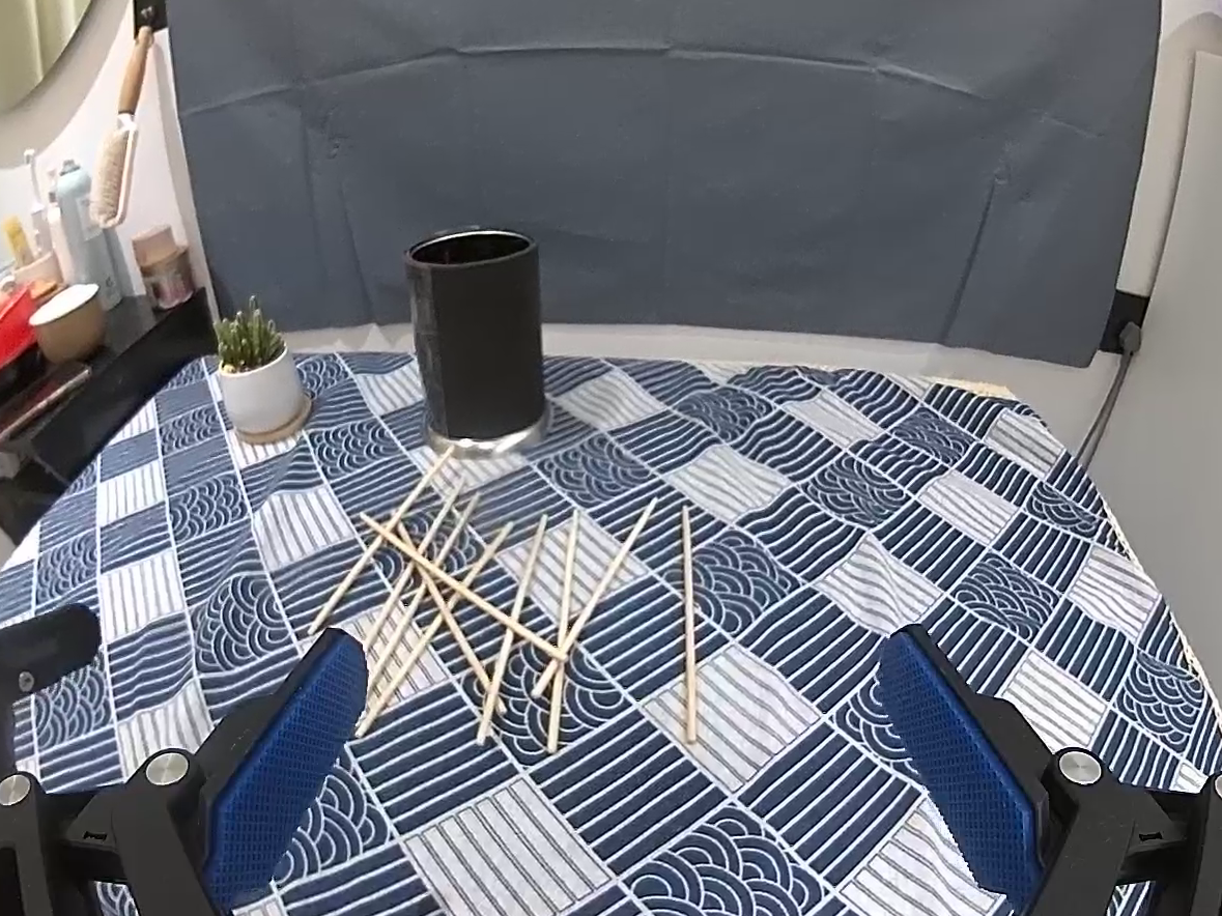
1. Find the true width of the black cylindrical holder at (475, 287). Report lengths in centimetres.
9.8 cm.
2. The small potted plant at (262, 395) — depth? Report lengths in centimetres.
50.0 cm.
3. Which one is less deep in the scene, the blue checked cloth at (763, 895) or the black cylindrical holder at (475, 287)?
The blue checked cloth.
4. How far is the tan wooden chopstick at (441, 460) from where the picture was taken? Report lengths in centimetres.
50.6 cm.
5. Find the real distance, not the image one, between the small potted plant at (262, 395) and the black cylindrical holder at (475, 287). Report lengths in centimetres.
22.7 cm.
